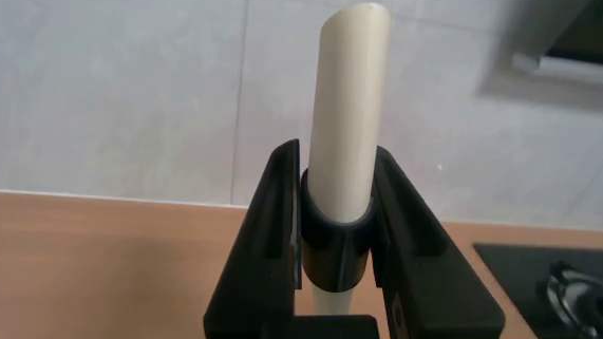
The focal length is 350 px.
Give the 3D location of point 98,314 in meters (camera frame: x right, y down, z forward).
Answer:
(-0.263, 0.188, 0.443)

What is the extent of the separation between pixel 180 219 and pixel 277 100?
272 mm

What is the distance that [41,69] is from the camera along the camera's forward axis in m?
0.53

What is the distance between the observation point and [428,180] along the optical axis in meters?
0.73

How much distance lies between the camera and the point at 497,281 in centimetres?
62.2

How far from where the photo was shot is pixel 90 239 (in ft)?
1.76

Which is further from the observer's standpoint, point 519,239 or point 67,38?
point 519,239

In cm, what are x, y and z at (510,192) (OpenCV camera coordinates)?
(48.1, 5.3, 77.9)

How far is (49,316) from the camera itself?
1.404 feet

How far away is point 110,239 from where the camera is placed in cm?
54.7

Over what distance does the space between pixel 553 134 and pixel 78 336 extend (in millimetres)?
876

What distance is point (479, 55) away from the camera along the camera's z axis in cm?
58.6

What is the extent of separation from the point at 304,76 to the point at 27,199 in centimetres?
51.5

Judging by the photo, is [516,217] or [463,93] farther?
[516,217]

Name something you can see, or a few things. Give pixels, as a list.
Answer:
- knife [345,101]

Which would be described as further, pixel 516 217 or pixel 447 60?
pixel 516 217

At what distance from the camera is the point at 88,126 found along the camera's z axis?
1.948ft

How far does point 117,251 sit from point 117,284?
6.3 centimetres
